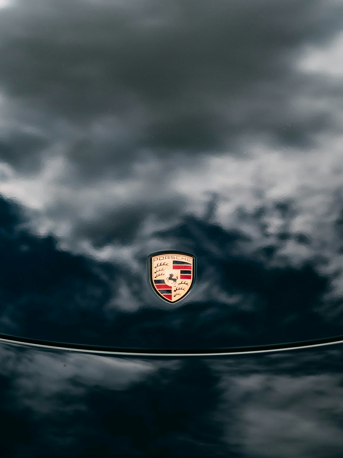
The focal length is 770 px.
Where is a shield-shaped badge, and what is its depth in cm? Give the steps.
Position in the image: (172, 275)
Edges: (172, 252), (172, 302)
Size in the image = 302 - 252 = 50 px
True size ≈ 5.6 cm
Depth = focal length * true size / size in the image = 770 * 5.6 / 50 = 86.2 cm
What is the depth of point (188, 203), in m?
0.872
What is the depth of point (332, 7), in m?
0.943
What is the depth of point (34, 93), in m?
0.916
